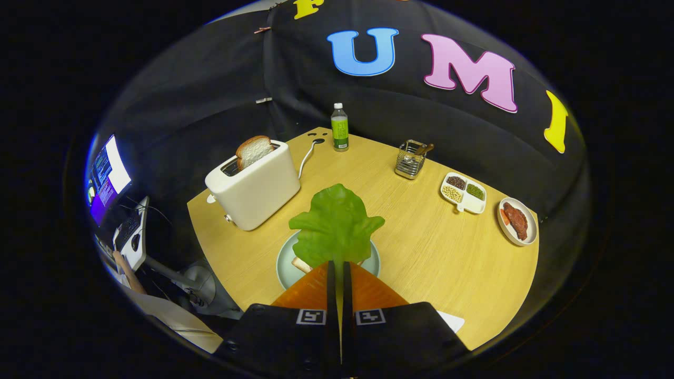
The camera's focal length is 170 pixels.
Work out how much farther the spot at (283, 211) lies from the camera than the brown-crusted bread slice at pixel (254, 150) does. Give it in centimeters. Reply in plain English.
Subtracting the depth of the brown-crusted bread slice at pixel (254, 150) from that of the spot at (283, 211) gives 13.2 cm.

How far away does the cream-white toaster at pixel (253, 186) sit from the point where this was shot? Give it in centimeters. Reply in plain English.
The distance between the camera and the cream-white toaster at pixel (253, 186) comes out to 33.3 cm.

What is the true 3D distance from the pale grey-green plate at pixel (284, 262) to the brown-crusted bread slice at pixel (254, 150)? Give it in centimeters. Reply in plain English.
The real-world distance between the pale grey-green plate at pixel (284, 262) and the brown-crusted bread slice at pixel (254, 150) is approximately 27.1 cm.

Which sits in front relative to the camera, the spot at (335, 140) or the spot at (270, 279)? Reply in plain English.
Depth-wise, of the spot at (335, 140) and the spot at (270, 279), the nearer is the spot at (270, 279).

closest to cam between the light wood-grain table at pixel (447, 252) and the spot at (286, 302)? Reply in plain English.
Of the light wood-grain table at pixel (447, 252) and the spot at (286, 302), the one in front from the camera's view is the spot at (286, 302).

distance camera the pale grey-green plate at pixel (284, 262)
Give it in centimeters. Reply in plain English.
The depth of the pale grey-green plate at pixel (284, 262) is 30.9 cm.

